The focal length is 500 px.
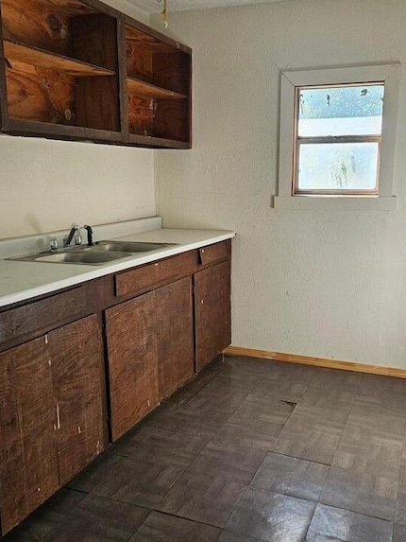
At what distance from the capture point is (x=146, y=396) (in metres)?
2.61

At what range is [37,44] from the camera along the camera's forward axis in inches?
98.1

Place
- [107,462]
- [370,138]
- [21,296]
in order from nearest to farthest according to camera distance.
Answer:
[21,296] → [107,462] → [370,138]

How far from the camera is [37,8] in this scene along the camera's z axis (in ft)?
8.02

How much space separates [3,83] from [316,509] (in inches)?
81.8

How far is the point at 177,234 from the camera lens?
3.44 metres

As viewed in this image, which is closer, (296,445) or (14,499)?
(14,499)

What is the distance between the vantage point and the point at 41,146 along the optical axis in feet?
8.87

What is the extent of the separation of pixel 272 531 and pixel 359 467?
1.99ft

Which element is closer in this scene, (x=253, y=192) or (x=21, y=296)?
(x=21, y=296)

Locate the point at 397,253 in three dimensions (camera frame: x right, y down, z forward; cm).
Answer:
(125, -11, 316)

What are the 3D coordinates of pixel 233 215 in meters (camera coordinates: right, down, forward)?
(0.22, -0.40, 3.60)

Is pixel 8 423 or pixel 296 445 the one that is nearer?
pixel 8 423

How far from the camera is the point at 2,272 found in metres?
2.09

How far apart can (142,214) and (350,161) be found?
4.92ft

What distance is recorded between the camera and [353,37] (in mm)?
3104

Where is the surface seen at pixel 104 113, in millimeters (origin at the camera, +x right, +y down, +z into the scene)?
(-525, -844, 2753)

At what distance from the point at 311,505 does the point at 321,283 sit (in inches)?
66.2

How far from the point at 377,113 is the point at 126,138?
1.57 m

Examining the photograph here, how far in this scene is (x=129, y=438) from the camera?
8.47 ft

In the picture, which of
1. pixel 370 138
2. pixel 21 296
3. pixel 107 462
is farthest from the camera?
pixel 370 138

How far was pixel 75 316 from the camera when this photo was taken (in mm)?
2070

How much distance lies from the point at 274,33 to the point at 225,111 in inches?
22.9
